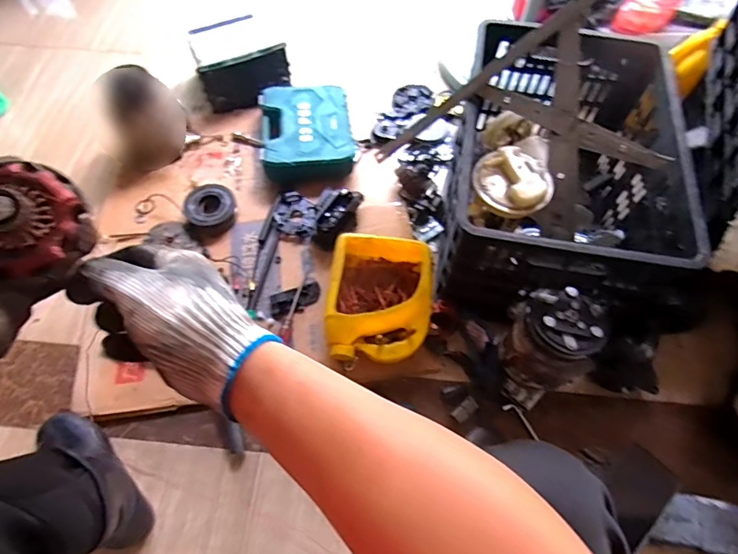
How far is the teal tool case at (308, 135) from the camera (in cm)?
103.0
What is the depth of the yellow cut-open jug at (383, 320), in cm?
82.7
